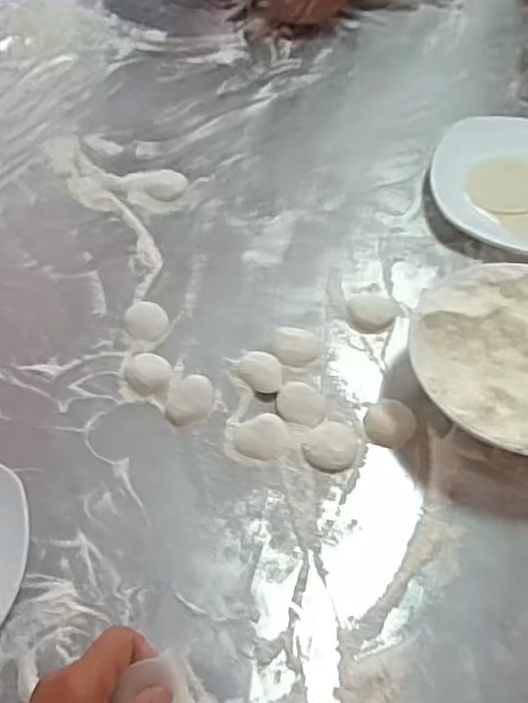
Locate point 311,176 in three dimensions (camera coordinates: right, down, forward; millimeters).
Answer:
(43, -164, 727)

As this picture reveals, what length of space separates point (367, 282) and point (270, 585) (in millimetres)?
296

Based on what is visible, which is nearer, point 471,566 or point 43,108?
point 471,566

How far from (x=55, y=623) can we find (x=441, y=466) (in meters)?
0.302

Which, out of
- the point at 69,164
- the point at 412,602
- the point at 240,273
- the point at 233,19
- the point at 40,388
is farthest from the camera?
the point at 233,19

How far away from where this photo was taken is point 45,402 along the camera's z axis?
53.6 cm

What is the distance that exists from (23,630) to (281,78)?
0.645m

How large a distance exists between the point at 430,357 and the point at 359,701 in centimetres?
25.5

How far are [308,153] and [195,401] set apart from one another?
325 mm

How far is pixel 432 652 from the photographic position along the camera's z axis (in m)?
0.437

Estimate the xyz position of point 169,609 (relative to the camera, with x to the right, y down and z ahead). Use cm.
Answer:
(-6.2, 17.2, 43.7)

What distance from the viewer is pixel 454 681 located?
426 mm

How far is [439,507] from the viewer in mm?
506

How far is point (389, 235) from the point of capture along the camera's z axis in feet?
2.231

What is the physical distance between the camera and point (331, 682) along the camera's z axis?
417mm

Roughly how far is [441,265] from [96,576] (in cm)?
41.2

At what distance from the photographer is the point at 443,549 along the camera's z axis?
1.589ft

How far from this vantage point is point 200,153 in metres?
0.733

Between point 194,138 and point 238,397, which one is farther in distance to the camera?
point 194,138

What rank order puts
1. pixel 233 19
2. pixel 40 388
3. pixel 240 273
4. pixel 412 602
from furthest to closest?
pixel 233 19, pixel 240 273, pixel 40 388, pixel 412 602

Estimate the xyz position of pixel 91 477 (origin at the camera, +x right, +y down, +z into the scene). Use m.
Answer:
(-0.128, 0.093, 0.497)

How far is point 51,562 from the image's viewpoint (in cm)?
45.0
